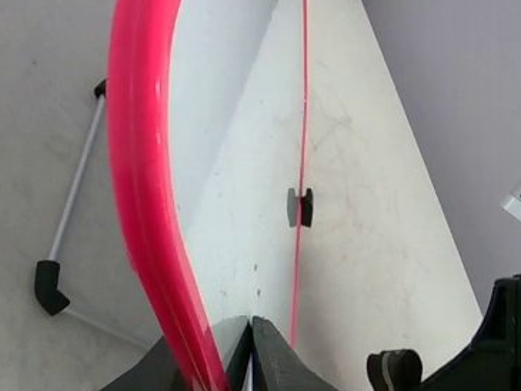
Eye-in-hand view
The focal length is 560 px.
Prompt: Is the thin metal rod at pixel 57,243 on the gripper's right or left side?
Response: Left

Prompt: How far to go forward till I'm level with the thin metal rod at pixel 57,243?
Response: About 0.102 meters

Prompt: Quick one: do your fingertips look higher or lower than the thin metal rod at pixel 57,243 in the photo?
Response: Lower

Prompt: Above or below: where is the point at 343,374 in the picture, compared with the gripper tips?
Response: Below

